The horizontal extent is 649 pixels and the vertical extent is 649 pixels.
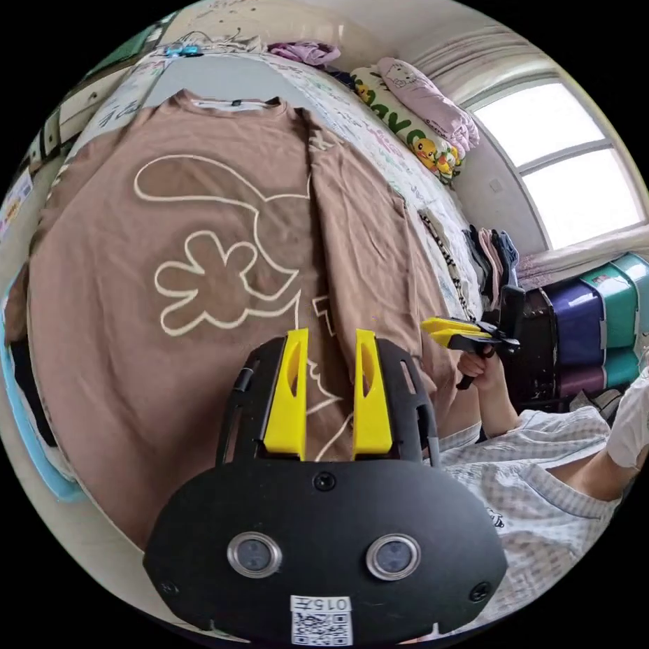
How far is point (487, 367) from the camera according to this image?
0.22m

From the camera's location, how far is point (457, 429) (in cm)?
39.0

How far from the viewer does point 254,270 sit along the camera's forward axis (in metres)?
0.17

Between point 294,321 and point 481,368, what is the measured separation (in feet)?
0.87

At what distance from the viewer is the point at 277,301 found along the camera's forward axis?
0.17 metres

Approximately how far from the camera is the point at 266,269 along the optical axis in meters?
0.17

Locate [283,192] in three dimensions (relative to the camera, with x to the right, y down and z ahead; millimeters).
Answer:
(-50, -158, 202)

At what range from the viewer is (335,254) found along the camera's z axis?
0.732 ft

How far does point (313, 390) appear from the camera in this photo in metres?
0.17

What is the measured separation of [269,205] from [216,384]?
0.19 meters

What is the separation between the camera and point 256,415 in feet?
0.23

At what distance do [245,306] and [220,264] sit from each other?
44 mm

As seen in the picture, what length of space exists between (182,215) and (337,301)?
17.9 centimetres

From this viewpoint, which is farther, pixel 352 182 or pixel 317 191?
pixel 352 182

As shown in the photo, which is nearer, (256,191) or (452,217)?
(256,191)

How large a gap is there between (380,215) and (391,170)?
260mm

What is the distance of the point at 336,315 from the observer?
20.3 cm

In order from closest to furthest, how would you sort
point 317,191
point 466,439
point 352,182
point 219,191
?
point 219,191, point 317,191, point 352,182, point 466,439

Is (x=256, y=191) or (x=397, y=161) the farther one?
(x=397, y=161)

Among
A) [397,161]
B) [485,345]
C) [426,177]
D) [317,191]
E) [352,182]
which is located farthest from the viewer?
[426,177]

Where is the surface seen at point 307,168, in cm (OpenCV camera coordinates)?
(-2.7, -23.0, 23.5)

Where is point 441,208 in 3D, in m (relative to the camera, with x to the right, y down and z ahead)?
(0.387, -0.389, 0.515)

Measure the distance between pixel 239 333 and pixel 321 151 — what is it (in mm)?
334
